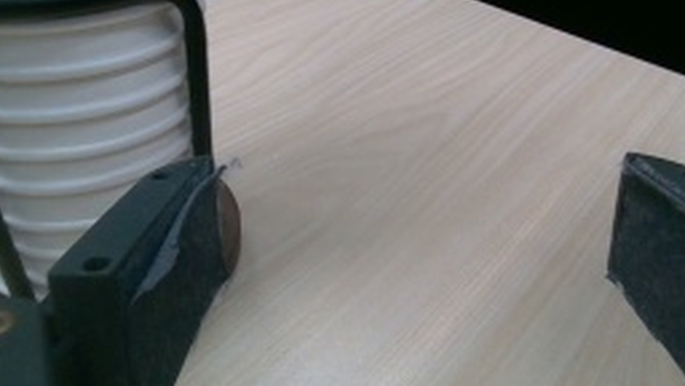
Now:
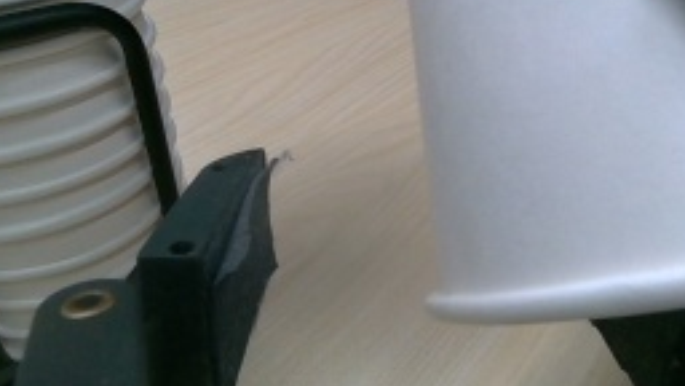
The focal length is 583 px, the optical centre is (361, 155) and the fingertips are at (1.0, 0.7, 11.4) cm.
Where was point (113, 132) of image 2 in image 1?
[164, 99]
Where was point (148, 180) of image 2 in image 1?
[187, 147]
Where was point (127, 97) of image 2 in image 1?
[179, 67]
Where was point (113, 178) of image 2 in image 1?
[157, 142]
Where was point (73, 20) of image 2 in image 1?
out of view
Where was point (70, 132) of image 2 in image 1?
[126, 97]
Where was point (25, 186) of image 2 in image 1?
[79, 144]
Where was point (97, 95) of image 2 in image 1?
[154, 63]
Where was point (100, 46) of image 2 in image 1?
[161, 17]
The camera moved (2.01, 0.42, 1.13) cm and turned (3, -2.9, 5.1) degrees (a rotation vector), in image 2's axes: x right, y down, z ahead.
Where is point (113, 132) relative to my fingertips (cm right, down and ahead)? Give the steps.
Match in image 1: (164, 99)
Lens distortion: small
With the camera's turn undone = (164, 99) rotated by (-3, 2.9, -5.1) degrees = (194, 146)
Shift in x = 194 - 113 = 81 px
Pixels from centre = 194 - 361 = -167 px
Depth = (focal length * move right - pixels from centre * move ahead) / shift = (583 * 2.01 - (-167) * 1.13) / 81 = (1171.83 - (-188.71)) / 81 = 1360.54 / 81 = 16.8 cm
Right of the camera = (x - centre x) * depth / focal length = (113 - 361) * 16.8 / 583 = -7.1 cm
Down from the camera = (y - centre y) * depth / focal length = (132 - 155) * 16.8 / 583 = -0.7 cm
Offset = (right, down, depth) - fingertips = (-7.1, -0.7, 16.8) - (1.0, 0.7, 11.4) = (-8.1, -1.4, 5.4) cm
Between the fingers? no
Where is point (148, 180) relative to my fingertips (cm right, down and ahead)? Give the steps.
Match in image 1: (187, 147)
Lens distortion: small
With the camera's turn undone = (187, 147) rotated by (-3, 2.9, -5.1) degrees = (220, 191)
Shift in x = 220 - 148 = 72 px
Pixels from centre = 220 - 361 = -141 px
Depth = (focal length * move right - pixels from centre * move ahead) / shift = (583 * 2.01 - (-141) * 1.13) / 72 = (1171.83 - (-159.33)) / 72 = 1331.16 / 72 = 18.5 cm
Right of the camera = (x - centre x) * depth / focal length = (148 - 361) * 18.5 / 583 = -6.8 cm
Down from the camera = (y - centre y) * depth / focal length = (180 - 155) * 18.5 / 583 = 0.8 cm
Offset = (right, down, depth) - fingertips = (-6.8, 0.8, 18.5) - (1.0, 0.7, 11.4) = (-7.8, 0.1, 7.1) cm
Between the fingers? no
